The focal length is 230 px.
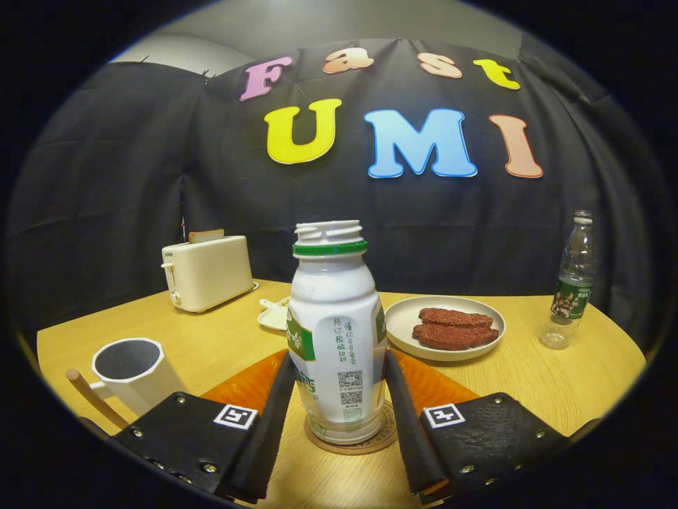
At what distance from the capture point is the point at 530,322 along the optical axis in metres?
0.303

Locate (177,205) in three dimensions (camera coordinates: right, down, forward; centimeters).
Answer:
(-90.1, -32.4, 104.1)

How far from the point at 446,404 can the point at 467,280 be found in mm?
710

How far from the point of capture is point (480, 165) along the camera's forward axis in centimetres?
60.3

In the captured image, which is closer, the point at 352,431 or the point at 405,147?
the point at 352,431

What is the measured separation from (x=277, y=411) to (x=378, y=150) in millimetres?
819

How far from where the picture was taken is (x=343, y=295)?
0.339 ft

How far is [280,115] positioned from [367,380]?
3.659 ft

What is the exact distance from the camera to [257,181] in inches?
35.67

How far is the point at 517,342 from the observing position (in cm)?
24.9

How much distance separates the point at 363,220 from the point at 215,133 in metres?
1.015

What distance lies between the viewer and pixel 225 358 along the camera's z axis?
10.76 inches

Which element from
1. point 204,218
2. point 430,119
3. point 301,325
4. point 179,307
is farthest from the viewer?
point 204,218

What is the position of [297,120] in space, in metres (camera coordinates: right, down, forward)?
(-0.176, -0.647, 0.811)

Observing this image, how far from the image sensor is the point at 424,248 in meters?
0.711

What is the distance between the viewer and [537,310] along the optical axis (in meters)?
0.347

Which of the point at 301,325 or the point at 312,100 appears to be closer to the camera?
the point at 301,325

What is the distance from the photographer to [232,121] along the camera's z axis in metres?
0.939

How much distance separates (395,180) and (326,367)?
0.726 m

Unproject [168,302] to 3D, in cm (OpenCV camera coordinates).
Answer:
(-48.2, 14.7, 51.1)

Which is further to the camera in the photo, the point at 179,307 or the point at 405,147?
the point at 405,147

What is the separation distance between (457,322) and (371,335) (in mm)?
268

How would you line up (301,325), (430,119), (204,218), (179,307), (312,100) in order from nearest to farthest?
(301,325)
(179,307)
(430,119)
(312,100)
(204,218)
